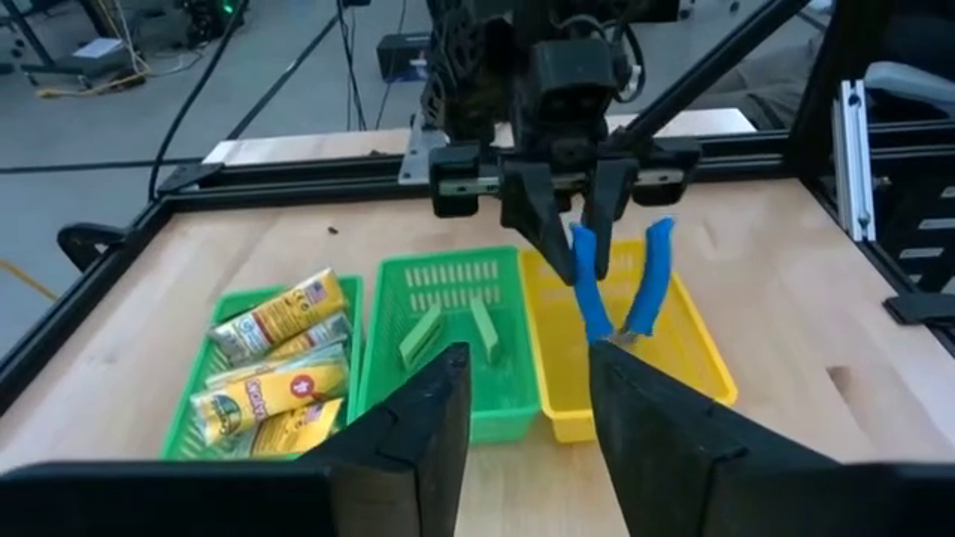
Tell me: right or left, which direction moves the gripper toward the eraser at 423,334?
Left
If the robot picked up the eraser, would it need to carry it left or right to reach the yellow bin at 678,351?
Right
